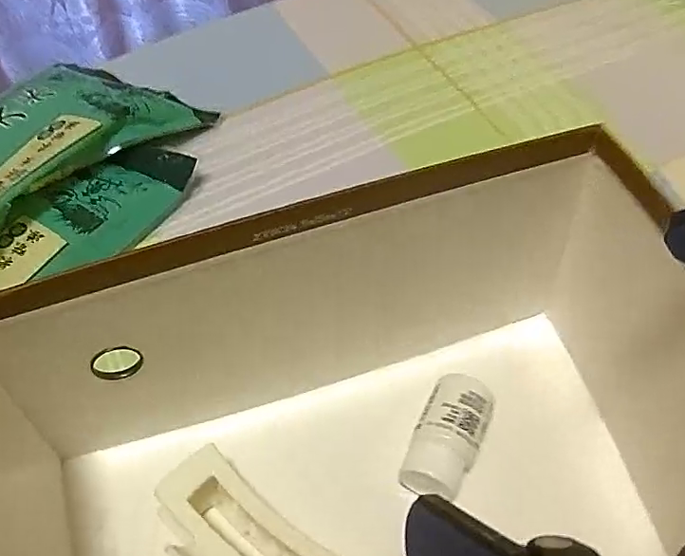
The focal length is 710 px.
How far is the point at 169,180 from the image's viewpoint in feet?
1.254

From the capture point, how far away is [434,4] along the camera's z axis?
0.510 meters

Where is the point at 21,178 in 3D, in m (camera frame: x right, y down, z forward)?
(-0.167, -0.055, 0.343)

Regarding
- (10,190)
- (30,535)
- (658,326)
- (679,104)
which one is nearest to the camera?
(30,535)

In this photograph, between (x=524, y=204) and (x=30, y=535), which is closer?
(x=30, y=535)

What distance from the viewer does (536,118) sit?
1.402 ft

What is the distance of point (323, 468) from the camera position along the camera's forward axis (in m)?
0.288

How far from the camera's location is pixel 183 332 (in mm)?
246

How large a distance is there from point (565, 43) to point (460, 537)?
17.66 inches

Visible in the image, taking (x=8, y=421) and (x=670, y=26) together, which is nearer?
(x=8, y=421)

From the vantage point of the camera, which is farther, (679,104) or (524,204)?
(679,104)

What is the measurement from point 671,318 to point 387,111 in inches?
9.61

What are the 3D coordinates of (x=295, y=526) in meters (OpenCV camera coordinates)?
(-0.017, 0.100, 0.273)

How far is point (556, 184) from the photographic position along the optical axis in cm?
25.9

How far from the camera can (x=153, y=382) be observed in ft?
0.858

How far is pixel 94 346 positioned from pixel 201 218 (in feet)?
0.515

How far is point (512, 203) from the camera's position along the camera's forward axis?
0.849 ft

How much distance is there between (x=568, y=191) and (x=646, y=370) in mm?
75

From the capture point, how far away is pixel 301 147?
0.413 metres

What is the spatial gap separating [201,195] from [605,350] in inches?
9.10

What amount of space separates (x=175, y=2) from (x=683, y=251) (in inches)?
50.23

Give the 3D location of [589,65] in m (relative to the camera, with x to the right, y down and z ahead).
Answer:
(0.180, -0.148, 0.463)

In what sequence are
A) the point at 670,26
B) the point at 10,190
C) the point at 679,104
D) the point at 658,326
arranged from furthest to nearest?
the point at 670,26 > the point at 679,104 > the point at 10,190 > the point at 658,326
